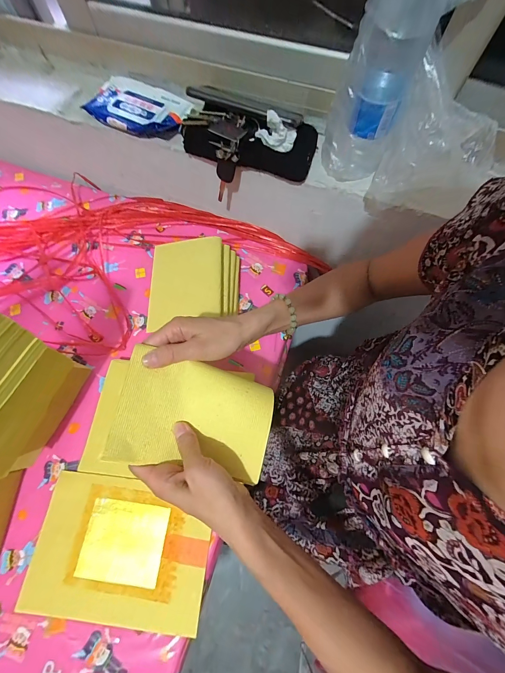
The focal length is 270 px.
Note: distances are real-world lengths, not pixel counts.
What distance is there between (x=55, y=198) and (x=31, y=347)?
1.480 ft

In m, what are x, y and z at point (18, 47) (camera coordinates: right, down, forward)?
(-0.429, -0.532, 0.503)

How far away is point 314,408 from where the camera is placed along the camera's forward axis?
18.37 inches

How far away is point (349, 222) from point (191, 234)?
29.6 cm

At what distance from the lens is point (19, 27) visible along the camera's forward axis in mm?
474

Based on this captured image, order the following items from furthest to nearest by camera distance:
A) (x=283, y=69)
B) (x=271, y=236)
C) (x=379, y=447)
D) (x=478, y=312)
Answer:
(x=271, y=236) → (x=283, y=69) → (x=379, y=447) → (x=478, y=312)

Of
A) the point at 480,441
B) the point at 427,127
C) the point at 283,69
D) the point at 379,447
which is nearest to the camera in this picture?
the point at 480,441

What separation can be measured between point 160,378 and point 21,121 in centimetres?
60.8

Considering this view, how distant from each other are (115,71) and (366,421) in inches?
27.14

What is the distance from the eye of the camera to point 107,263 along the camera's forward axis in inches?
20.70

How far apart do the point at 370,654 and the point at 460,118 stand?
0.601 m

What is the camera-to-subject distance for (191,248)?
45.5 cm

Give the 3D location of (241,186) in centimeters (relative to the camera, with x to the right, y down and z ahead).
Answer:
(-1.9, -26.0, 47.3)

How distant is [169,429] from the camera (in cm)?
28.8

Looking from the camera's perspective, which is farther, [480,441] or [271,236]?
[271,236]

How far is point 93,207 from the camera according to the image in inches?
22.82

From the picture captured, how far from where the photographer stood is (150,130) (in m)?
0.443

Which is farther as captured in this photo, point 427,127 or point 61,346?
point 61,346

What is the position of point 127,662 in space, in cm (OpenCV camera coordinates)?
(-14.7, 38.5, 32.3)

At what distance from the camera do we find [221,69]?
1.376 ft

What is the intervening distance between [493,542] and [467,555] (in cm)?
2.1

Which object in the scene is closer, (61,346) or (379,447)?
(379,447)

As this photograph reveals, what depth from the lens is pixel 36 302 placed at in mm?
495
